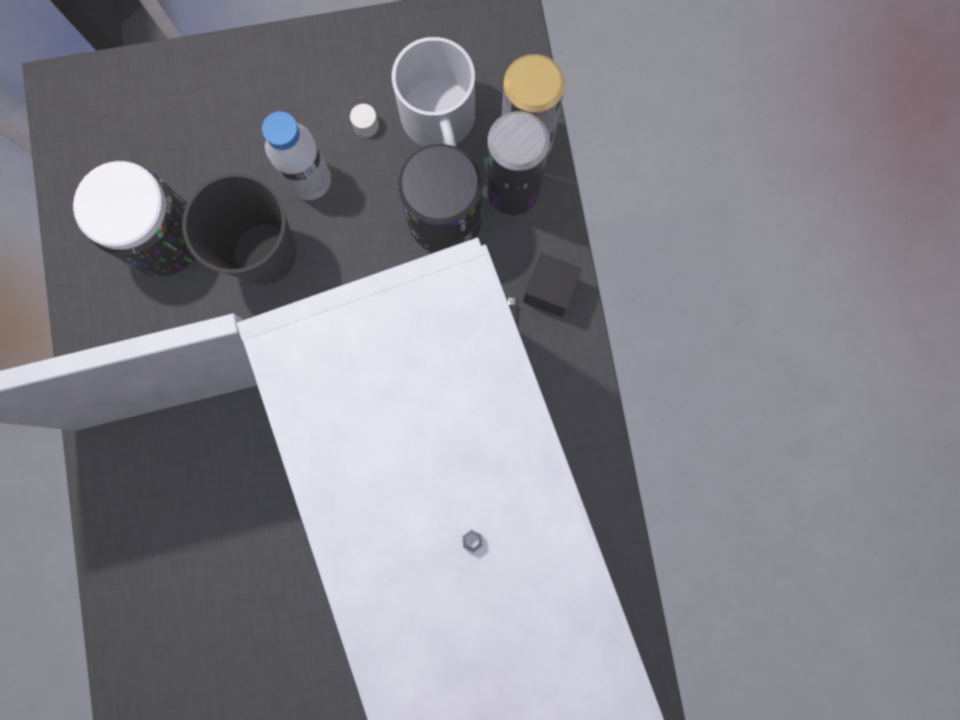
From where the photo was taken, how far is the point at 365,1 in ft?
6.034

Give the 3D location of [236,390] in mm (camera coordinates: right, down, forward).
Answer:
(-238, 30, 809)

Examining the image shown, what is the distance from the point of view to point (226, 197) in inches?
30.05

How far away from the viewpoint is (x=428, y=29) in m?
0.863

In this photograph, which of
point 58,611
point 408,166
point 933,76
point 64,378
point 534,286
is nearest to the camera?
point 64,378

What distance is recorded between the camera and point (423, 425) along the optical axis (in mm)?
569

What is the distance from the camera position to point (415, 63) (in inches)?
31.81

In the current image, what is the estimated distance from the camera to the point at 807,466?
170.0 cm

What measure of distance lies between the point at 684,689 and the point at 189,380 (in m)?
1.309

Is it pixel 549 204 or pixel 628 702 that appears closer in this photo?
pixel 628 702

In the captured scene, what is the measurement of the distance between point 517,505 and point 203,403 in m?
0.392

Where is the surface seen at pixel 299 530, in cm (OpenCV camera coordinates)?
(-17.3, 16.4, 79.4)

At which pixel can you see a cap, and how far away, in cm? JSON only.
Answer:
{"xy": [364, 120], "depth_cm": 82.5}

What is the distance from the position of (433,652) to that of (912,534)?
1.462 metres

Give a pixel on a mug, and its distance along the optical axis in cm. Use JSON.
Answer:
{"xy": [435, 88], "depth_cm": 85.0}

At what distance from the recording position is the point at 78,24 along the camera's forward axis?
5.495 ft

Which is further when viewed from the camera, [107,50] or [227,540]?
[107,50]

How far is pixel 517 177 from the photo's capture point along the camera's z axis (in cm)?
72.4

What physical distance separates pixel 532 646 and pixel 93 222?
515mm
